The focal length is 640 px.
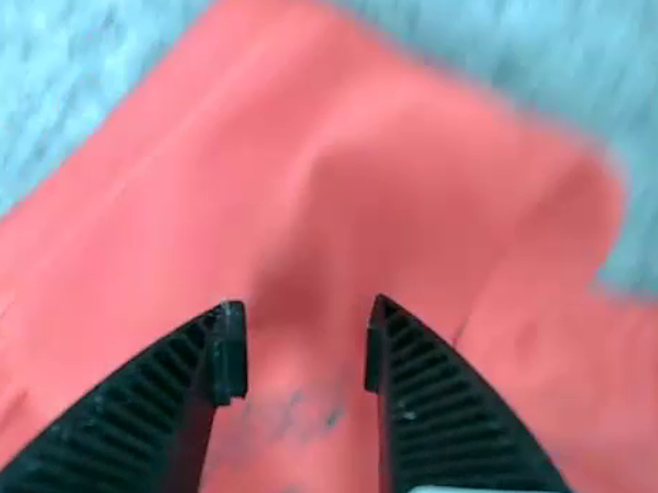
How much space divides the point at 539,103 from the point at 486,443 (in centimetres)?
10.3

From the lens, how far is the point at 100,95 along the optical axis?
158mm

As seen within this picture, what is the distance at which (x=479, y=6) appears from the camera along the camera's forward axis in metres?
0.16

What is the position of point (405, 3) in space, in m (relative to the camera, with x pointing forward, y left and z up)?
(0.154, -0.018, 0.058)

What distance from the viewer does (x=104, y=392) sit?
0.10 metres

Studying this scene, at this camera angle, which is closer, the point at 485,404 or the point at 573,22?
the point at 485,404

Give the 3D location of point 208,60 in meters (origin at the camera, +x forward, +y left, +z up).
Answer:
(0.148, 0.028, 0.044)

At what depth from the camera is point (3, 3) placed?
0.15 meters

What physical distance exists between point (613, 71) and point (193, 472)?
135mm

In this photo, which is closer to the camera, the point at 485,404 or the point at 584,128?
the point at 485,404

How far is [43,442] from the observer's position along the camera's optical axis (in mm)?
89

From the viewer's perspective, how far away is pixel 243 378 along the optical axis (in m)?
0.13

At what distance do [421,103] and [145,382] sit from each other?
81 millimetres

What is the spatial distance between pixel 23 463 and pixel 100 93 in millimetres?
101

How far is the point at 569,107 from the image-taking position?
169 mm

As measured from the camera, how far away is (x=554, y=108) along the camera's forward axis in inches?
6.64

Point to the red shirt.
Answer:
[373, 196]
